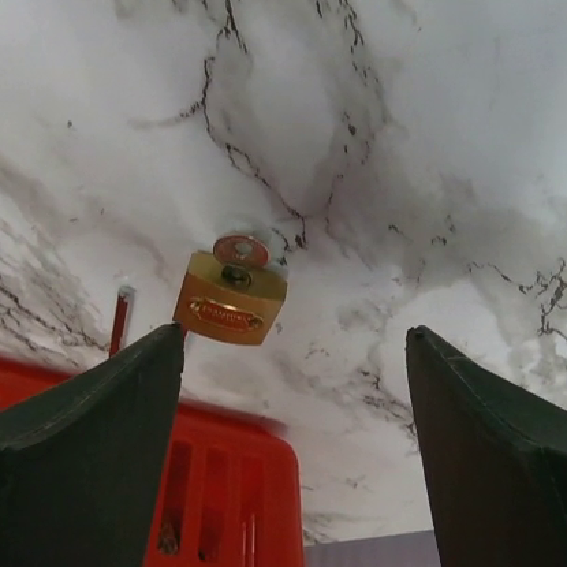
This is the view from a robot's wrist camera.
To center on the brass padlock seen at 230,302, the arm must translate left.
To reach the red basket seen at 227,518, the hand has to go left.
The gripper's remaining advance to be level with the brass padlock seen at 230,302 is 1.1 cm.
